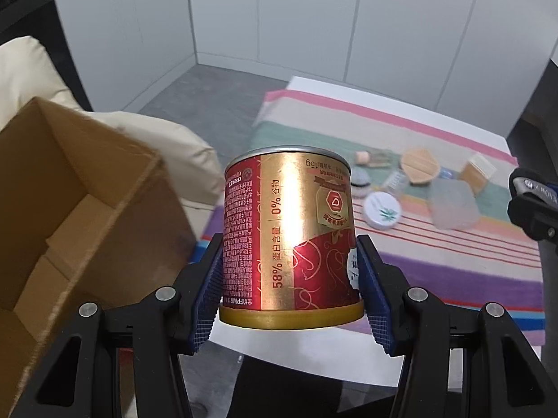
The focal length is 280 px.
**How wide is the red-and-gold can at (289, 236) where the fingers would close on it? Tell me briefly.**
Approximately 48 mm.

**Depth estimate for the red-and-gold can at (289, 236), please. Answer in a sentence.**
It's 85 mm away.

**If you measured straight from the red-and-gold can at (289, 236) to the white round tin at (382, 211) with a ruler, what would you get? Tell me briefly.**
Roughly 304 mm in a straight line.

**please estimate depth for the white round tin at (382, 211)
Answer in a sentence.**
I'd say 359 mm.

